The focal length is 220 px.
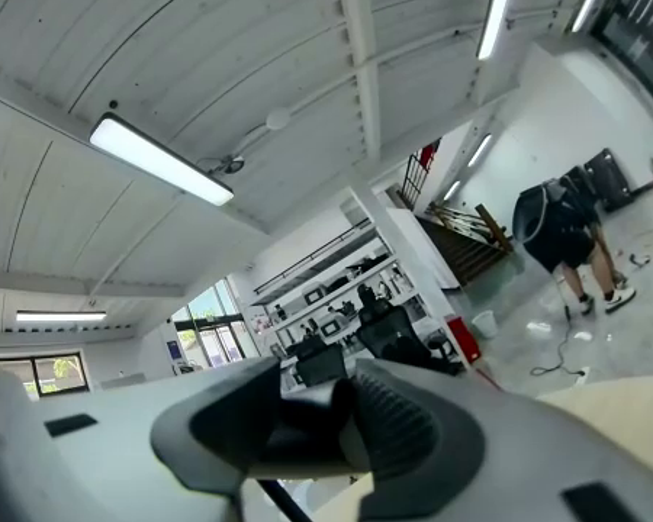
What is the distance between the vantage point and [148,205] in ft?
5.314

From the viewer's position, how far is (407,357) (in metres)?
1.754

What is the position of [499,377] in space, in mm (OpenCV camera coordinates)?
(1432, 973, 1418)

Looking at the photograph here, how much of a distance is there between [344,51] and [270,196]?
5.798 feet

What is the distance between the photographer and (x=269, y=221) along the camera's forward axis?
307.0 centimetres

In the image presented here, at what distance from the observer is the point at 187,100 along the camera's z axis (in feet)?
3.633

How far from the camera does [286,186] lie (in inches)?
102.14

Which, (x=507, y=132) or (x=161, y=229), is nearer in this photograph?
(x=161, y=229)

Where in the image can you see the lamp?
[305,431]

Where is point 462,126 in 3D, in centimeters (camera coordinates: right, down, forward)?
(243.9, -236.6, 315.0)

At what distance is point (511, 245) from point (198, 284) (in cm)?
608.4

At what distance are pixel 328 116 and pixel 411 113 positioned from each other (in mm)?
1298

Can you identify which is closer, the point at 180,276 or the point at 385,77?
the point at 385,77

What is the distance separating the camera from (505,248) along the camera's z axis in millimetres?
3863

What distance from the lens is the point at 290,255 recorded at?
25.882 feet

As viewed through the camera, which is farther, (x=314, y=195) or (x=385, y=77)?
(x=314, y=195)

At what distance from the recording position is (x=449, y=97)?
2.389 meters

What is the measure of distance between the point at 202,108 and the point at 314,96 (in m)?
0.919
